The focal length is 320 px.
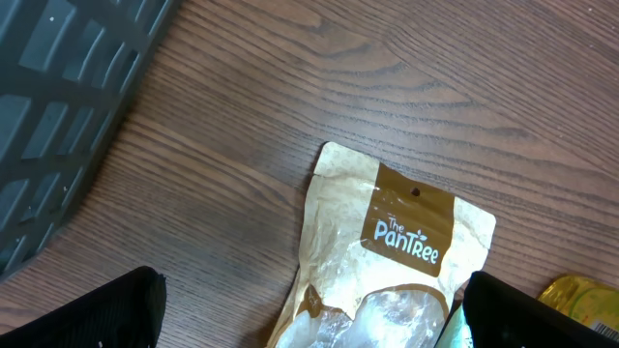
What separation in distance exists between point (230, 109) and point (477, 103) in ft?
0.621

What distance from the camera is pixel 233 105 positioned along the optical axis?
0.746 ft

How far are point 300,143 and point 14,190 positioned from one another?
0.160m

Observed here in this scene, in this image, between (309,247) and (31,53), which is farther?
(309,247)

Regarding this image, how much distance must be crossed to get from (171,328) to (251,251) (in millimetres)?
85

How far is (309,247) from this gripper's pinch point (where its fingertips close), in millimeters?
124

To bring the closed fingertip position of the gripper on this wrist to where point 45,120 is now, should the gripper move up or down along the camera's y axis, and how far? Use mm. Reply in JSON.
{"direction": "up", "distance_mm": 58}

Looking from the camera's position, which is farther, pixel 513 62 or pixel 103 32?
pixel 513 62

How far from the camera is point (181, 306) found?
0.236 m

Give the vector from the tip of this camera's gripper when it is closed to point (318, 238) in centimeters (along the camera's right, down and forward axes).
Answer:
(0.7, 0.9, 11.8)

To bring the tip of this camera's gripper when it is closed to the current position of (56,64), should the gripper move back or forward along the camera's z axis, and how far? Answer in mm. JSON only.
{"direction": "forward", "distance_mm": 28}

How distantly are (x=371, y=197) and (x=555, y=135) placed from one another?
168 millimetres

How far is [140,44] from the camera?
18.2 cm

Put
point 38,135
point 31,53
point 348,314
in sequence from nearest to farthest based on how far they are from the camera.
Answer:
point 31,53, point 38,135, point 348,314

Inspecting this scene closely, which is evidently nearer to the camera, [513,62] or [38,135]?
[38,135]

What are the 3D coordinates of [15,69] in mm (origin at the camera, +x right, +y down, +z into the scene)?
(-100, -36, 106)

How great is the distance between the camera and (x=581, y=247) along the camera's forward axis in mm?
264

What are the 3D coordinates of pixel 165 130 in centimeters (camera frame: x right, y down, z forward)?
(-10.3, -3.2, 22.4)

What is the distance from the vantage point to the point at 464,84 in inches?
9.53

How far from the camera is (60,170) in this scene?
0.171 m

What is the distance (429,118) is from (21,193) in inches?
9.97

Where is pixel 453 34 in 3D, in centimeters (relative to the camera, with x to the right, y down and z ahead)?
(10.9, -10.8, 23.8)

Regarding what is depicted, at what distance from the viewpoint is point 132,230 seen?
0.747 ft

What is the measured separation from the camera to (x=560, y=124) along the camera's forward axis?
0.252 m

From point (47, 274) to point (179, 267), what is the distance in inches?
3.64

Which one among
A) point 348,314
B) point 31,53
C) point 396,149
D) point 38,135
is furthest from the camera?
point 396,149

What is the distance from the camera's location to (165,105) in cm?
22.3
